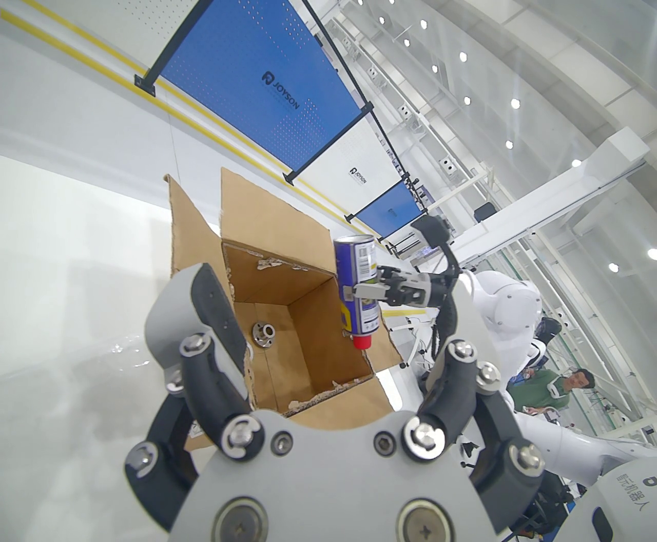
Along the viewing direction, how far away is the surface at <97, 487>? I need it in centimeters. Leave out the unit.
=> 22.5
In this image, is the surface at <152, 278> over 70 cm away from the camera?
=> No.
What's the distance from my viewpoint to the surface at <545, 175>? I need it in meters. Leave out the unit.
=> 4.995
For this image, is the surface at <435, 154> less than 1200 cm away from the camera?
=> Yes.
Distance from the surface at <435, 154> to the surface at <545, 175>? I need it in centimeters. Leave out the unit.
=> 241.6
